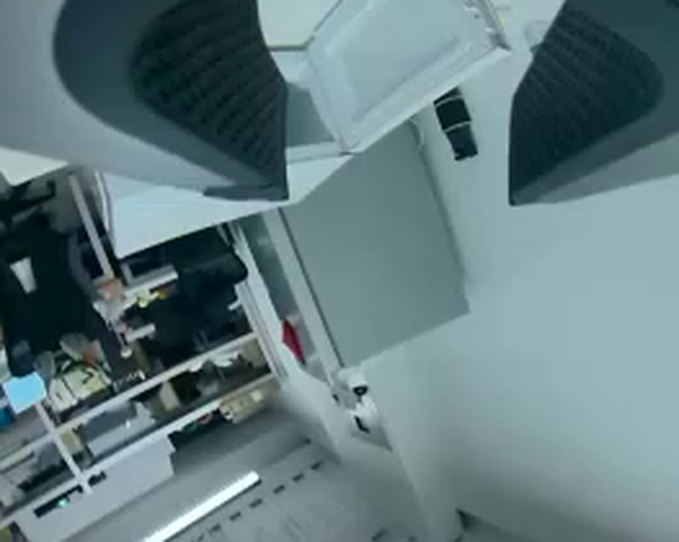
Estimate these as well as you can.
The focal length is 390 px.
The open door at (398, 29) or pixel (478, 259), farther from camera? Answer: Pixel (478, 259)
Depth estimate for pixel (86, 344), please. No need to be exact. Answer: 176 cm
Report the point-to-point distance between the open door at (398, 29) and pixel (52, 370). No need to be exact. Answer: 190 cm
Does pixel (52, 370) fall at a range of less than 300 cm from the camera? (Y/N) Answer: Y
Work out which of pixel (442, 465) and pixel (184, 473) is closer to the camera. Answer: Pixel (442, 465)
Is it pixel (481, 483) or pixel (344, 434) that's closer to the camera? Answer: Pixel (481, 483)
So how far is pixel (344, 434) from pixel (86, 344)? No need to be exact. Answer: 159 cm
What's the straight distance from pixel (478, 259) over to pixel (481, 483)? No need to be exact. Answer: 119 cm
